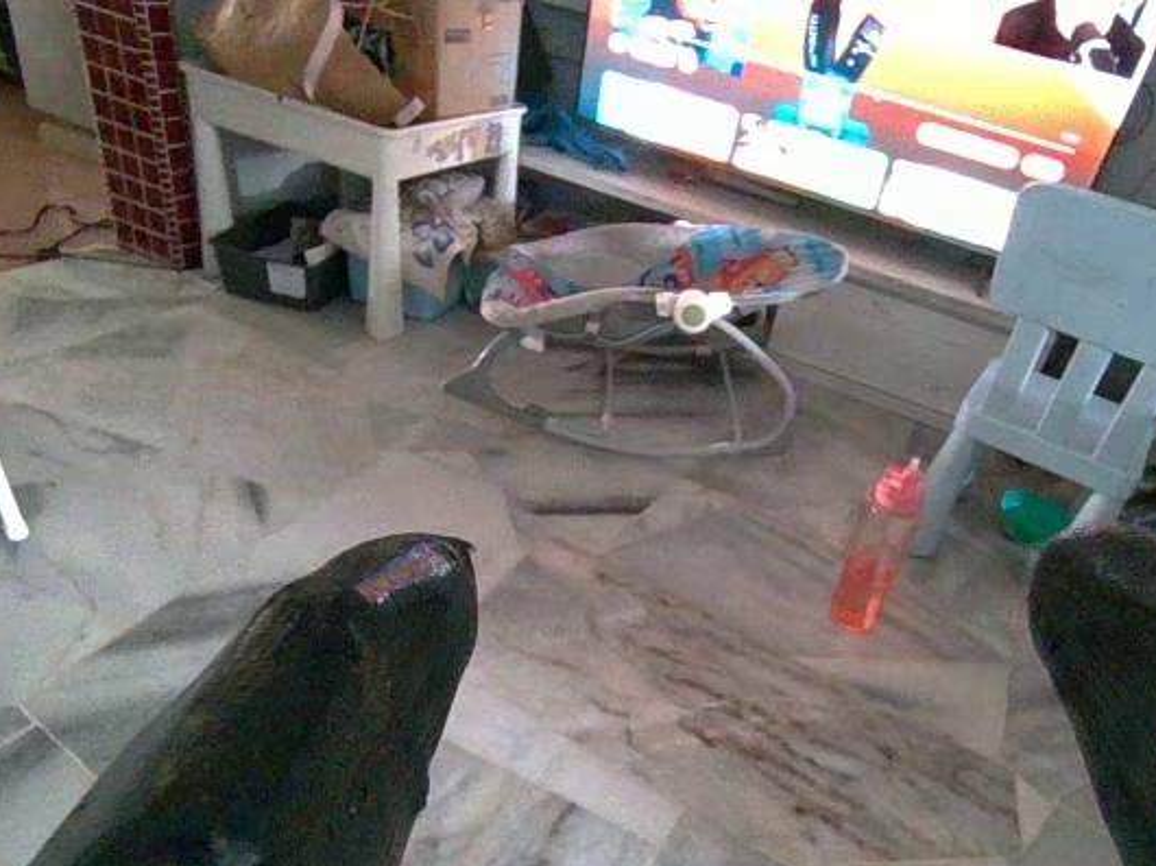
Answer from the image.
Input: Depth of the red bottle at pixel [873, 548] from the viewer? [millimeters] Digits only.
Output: 1245
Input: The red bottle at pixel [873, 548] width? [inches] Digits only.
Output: 3.0
